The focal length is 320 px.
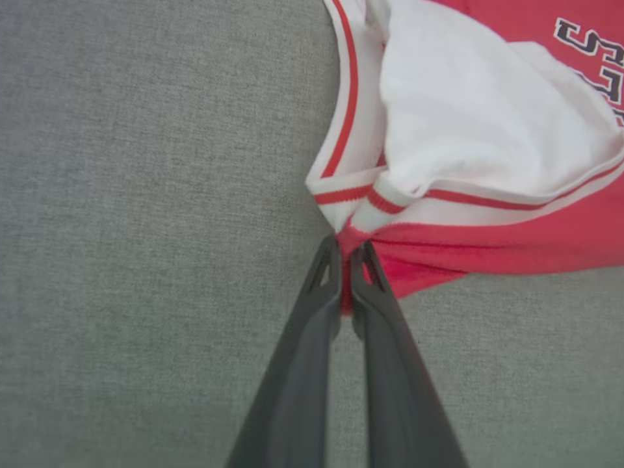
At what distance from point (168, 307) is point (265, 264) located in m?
0.042

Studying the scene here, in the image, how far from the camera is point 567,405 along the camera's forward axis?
14.9cm

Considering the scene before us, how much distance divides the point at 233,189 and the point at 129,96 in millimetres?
61

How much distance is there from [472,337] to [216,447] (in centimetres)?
12.1

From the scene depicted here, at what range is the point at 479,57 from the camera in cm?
12.5

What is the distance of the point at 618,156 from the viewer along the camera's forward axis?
0.137 m

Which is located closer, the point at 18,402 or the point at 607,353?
the point at 18,402

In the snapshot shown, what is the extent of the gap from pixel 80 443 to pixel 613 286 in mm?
259

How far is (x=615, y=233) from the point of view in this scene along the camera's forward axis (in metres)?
0.151

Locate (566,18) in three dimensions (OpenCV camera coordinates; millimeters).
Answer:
(162, -138, 180)

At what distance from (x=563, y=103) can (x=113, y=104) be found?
19.8 cm

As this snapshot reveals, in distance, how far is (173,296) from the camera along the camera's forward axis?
13.2cm

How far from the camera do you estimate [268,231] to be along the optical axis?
139 millimetres

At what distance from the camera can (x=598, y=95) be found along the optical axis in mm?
145

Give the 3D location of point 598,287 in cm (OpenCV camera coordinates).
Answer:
(15.2, 2.9, 15.6)

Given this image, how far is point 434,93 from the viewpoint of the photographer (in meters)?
0.113

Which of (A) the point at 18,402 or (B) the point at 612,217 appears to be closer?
(A) the point at 18,402

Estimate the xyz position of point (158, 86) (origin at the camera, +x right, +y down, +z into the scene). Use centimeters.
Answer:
(-6.8, -6.5, 14.1)

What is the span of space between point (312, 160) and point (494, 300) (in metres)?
0.110

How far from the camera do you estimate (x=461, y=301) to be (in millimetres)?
146

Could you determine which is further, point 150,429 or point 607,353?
point 607,353
